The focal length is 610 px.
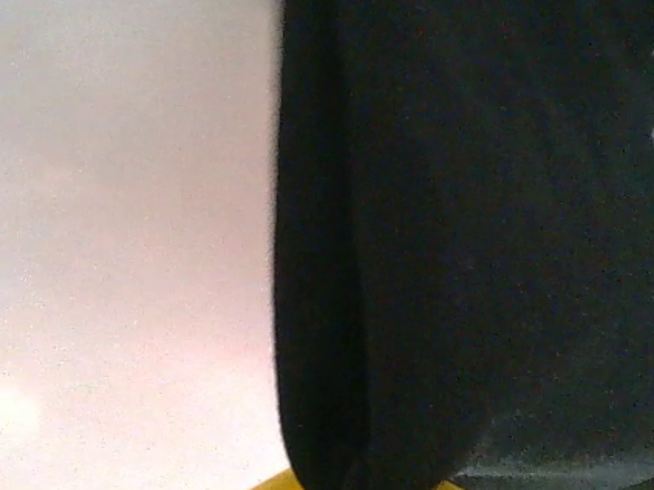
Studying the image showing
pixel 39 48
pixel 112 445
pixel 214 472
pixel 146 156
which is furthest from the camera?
pixel 214 472

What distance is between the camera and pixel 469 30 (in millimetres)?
206

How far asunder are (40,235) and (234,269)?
71mm

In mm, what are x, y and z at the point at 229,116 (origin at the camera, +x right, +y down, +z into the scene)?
(-31, -41, 199)

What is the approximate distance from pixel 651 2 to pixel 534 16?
0.121 meters

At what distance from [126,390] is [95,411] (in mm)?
12

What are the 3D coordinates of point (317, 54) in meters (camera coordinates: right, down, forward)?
(-0.002, -0.043, 0.140)

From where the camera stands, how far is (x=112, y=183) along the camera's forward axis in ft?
0.597

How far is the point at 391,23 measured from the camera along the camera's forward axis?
15.9 centimetres

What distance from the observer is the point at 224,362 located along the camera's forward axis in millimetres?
242

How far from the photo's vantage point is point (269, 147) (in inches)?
8.41

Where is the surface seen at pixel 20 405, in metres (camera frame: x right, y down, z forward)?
(-0.097, 0.051, 0.192)

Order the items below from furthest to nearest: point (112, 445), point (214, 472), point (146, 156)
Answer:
point (214, 472) → point (112, 445) → point (146, 156)

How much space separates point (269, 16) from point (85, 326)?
11.5 centimetres

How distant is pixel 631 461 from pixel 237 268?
154 mm

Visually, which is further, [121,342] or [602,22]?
[602,22]

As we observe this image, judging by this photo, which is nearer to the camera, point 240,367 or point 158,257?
point 158,257

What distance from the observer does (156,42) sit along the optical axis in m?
0.174

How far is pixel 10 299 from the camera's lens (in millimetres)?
176

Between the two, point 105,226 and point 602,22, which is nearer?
point 105,226

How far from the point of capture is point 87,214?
0.181 m

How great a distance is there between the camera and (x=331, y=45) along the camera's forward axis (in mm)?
143

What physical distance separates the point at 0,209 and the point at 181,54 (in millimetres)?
66
